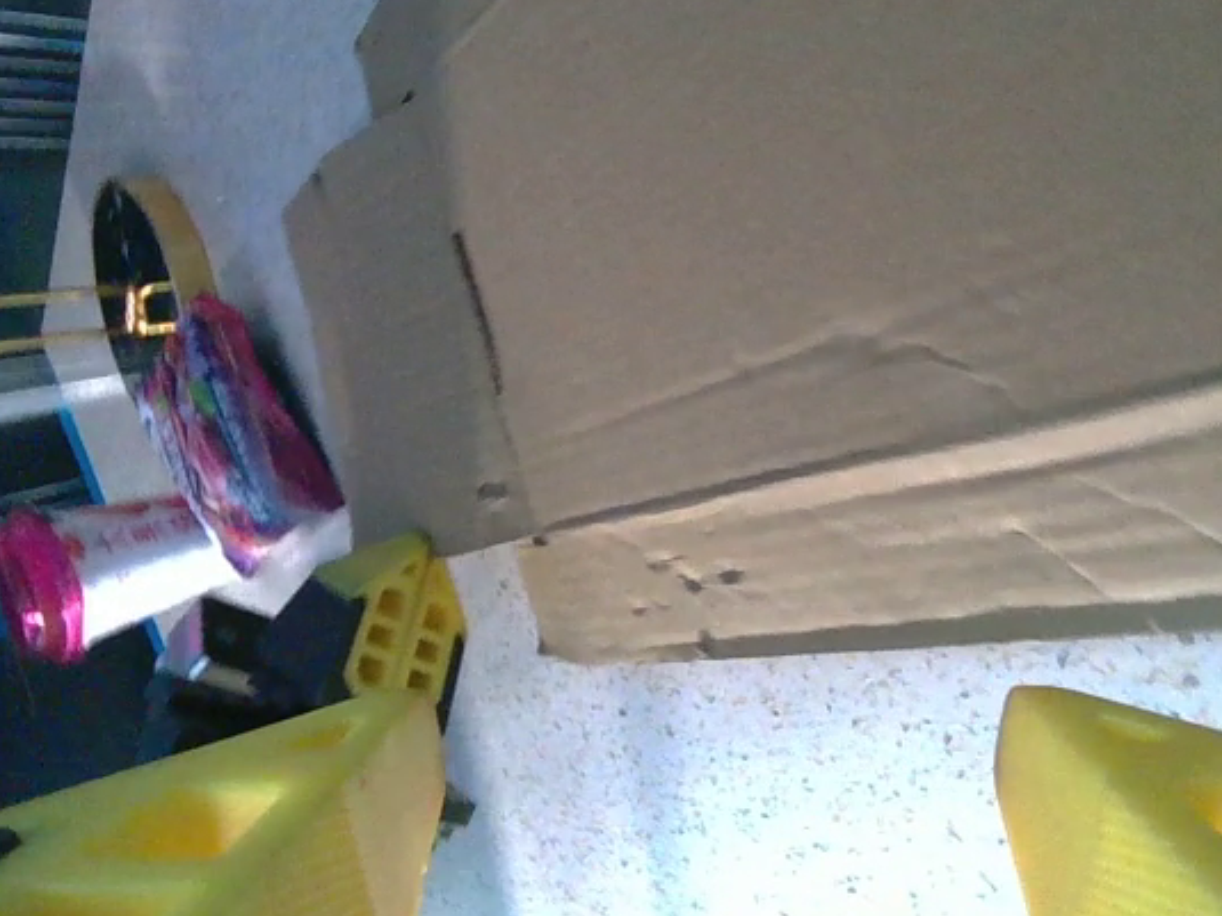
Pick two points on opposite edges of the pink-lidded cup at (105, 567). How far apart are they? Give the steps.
True size ≈ 7.6 cm
Edges: (77, 511), (134, 625)
Size in pixels = √((134 − 77)² + (625 − 511)²) = 127 px
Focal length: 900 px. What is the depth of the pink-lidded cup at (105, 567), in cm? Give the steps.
Distance from the camera = focal length × true size / size in pixels = 900 × 7.6 / 127 = 53.9 cm
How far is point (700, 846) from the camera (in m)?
0.315
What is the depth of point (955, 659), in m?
0.228
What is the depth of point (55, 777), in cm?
71.6
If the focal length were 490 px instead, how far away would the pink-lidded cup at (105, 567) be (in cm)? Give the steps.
Distance from the camera = focal length × true size / size in pixels = 490 × 7.6 / 127 = 29.3 cm
